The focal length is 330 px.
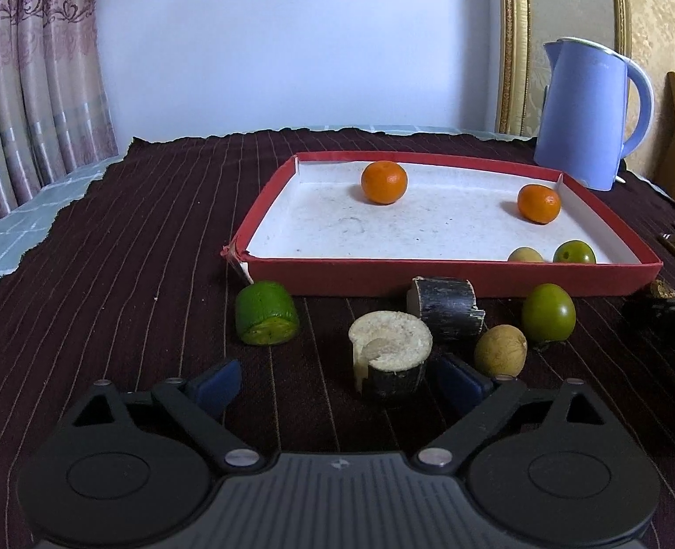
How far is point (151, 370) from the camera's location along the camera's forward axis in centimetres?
15.5

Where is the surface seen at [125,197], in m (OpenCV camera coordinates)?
(-0.283, -0.103, 0.365)

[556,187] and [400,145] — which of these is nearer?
[556,187]

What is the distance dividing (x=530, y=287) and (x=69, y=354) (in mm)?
302

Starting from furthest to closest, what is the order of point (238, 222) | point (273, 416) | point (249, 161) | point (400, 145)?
point (400, 145), point (249, 161), point (238, 222), point (273, 416)

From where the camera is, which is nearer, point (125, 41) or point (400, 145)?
point (400, 145)

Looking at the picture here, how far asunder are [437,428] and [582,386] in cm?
7.1

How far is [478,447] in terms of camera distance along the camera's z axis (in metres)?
0.062

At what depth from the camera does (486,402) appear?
0.078 m

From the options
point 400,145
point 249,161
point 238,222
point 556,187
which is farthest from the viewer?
point 400,145

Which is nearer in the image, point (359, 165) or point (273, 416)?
point (273, 416)

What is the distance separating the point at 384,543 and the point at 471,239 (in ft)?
0.811

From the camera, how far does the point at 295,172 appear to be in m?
0.326

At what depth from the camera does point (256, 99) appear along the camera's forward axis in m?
0.825

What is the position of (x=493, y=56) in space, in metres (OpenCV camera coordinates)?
(0.397, -0.562, 0.637)

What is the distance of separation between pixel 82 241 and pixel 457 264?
36.1cm

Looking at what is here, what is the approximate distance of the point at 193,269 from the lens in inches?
9.03

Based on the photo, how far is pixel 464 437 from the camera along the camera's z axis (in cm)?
6.5

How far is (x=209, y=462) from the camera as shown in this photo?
6.1 centimetres

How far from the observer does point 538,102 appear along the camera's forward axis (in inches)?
25.14

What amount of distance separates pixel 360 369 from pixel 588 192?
322 millimetres

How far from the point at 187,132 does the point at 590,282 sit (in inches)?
41.79

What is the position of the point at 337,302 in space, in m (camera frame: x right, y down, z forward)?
(0.000, 0.016, 0.197)
